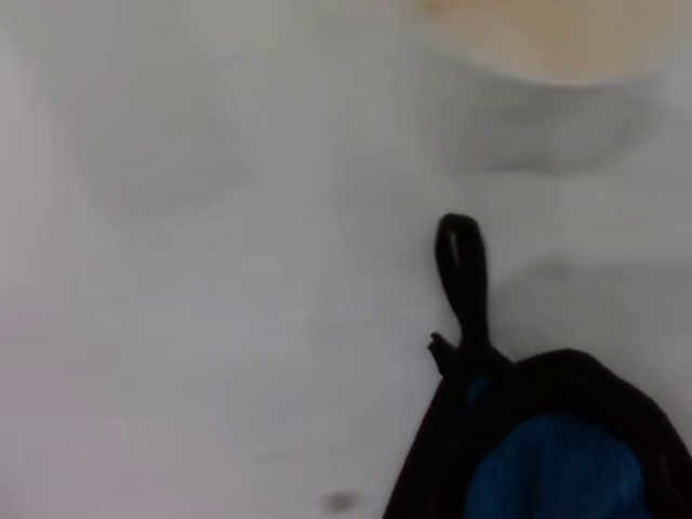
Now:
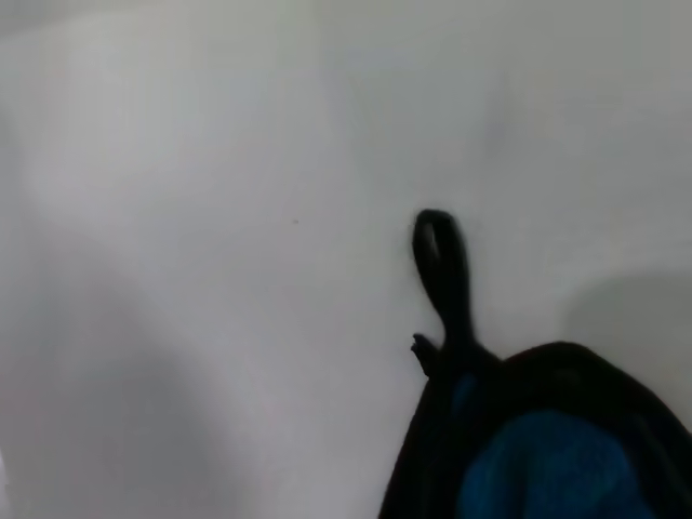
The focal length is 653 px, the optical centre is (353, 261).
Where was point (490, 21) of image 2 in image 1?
[196, 110]
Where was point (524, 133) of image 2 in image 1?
[237, 215]
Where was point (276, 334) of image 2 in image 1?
[0, 428]
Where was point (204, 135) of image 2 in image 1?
out of view
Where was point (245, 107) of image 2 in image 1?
out of view
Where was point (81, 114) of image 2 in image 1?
out of view
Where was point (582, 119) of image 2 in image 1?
[288, 201]
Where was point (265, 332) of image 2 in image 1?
out of view
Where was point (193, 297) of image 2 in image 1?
out of view
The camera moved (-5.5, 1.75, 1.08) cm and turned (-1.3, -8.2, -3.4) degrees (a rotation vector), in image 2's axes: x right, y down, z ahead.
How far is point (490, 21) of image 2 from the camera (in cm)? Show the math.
Same point in image 1: (196, 110)
Lens distortion: small
With the camera's turn undone = (196, 110) rotated by (1.3, 8.2, 3.4) degrees = (301, 92)
Shift in x = 301 - 490 = -189 px
Pixels from centre = 301 - 353 = -52 px
Depth = (focal length * move right - pixels from centre * move ahead) / shift = (653 * (-5.5) - (-52) * 1.08) / (-189) = (-3591.5 - (-56.16)) / (-189) = -3535.34 / (-189) = 18.7 cm
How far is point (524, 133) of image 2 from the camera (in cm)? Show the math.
Same point in image 1: (237, 215)
Lens distortion: small
With the camera's turn undone = (237, 215) rotated by (1.3, 8.2, 3.4) degrees = (335, 197)
Shift in x = 335 - 524 = -189 px
Pixels from centre = 335 - 353 = -18 px
Depth = (focal length * move right - pixels from centre * move ahead) / shift = (653 * (-5.5) - (-18) * 1.08) / (-189) = (-3591.5 - (-19.44)) / (-189) = -3572.06 / (-189) = 18.9 cm
